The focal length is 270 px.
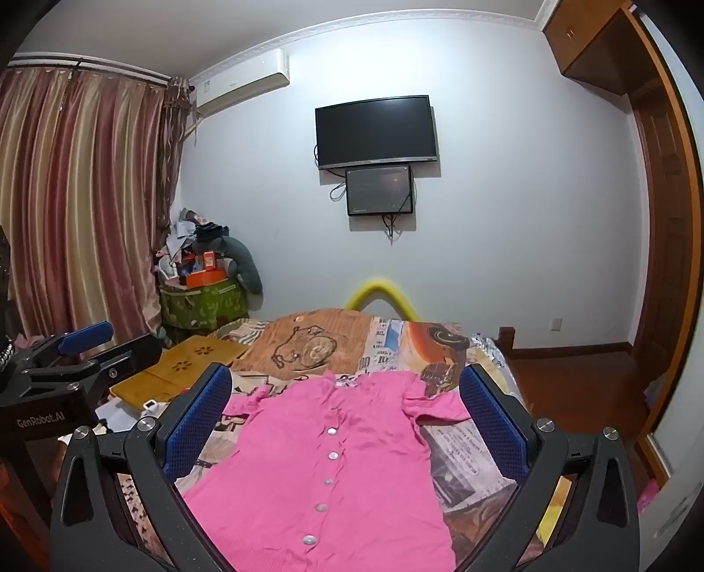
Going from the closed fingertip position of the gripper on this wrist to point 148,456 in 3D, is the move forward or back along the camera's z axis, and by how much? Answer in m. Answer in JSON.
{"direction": "back", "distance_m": 0.079}

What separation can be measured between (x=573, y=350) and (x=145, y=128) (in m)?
3.746

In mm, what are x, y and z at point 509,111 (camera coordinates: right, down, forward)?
(1053, -1143, 1192)

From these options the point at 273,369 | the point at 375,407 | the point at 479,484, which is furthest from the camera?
the point at 273,369

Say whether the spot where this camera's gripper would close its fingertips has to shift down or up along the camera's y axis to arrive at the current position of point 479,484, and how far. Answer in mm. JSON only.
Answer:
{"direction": "down", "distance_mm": 247}

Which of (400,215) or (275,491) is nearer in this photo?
(275,491)

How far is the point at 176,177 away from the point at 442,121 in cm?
214.3

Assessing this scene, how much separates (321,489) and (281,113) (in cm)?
207.7

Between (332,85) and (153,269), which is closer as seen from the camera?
(332,85)

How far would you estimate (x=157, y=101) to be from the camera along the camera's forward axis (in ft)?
4.850

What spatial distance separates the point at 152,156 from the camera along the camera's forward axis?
160.3 centimetres

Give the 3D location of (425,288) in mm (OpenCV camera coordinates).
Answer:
(520, -24, 1663)

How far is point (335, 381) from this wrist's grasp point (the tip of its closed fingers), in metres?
0.534

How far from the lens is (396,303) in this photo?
1.721 meters

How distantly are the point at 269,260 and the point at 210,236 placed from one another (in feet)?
1.526

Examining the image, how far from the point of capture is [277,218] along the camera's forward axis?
1823 mm

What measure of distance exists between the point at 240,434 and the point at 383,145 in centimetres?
157.5

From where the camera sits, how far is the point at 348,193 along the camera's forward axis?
5.152ft

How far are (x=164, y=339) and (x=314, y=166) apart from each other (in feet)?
5.481

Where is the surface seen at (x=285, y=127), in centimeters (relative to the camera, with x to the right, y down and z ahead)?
(-40.4, -116.4, 163.4)

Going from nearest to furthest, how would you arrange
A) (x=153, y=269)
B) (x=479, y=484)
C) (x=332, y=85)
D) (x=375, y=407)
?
1. (x=479, y=484)
2. (x=375, y=407)
3. (x=332, y=85)
4. (x=153, y=269)

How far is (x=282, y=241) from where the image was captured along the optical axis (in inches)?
73.12

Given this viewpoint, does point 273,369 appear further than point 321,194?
No

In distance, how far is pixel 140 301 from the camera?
5.245ft

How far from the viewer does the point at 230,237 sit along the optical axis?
177.7 centimetres

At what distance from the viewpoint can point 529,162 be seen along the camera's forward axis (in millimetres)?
1252

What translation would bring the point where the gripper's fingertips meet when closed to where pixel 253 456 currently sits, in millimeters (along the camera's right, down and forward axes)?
(-149, 235, 244)
